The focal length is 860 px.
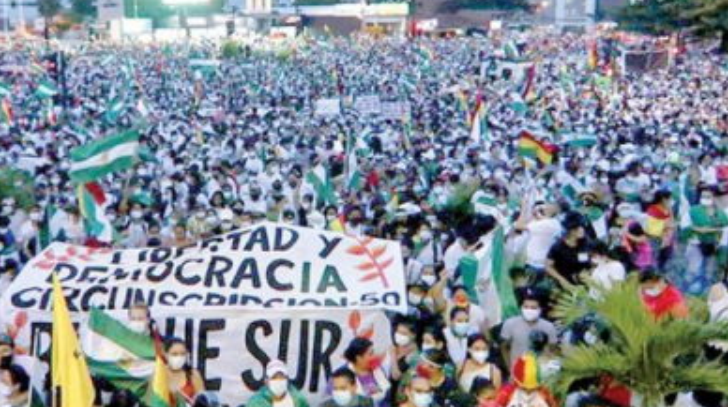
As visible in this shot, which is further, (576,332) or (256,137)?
(256,137)

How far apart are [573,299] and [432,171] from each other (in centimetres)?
910

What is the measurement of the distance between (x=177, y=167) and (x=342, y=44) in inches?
2091

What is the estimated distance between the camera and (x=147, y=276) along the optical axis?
22.5 ft

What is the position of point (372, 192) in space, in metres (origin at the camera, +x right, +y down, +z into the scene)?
(0.12, -0.19, 14.30)

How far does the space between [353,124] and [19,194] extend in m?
10.8

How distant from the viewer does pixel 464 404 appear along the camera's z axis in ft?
16.7

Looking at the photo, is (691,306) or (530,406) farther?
(691,306)

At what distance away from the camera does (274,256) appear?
7.12 m

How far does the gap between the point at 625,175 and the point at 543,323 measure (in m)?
7.16

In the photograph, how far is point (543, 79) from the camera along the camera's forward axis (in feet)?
116

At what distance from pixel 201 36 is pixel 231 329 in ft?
240

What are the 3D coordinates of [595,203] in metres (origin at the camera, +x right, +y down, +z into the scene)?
(2.99, -0.01, 11.61)

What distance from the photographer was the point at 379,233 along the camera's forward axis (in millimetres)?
10548

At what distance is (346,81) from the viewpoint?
35635 mm

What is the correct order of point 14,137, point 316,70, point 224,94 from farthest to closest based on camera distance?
point 316,70, point 224,94, point 14,137

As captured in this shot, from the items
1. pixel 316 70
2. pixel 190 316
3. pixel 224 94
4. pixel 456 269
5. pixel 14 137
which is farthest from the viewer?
pixel 316 70

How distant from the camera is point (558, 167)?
14.7m

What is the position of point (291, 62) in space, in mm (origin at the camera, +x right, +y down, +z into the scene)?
(-4076, -7870, 47874)

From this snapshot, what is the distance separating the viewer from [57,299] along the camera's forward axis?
4.63 metres

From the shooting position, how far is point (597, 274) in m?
7.43

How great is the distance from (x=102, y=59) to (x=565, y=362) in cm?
4814

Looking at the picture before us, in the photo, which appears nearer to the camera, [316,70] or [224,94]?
[224,94]
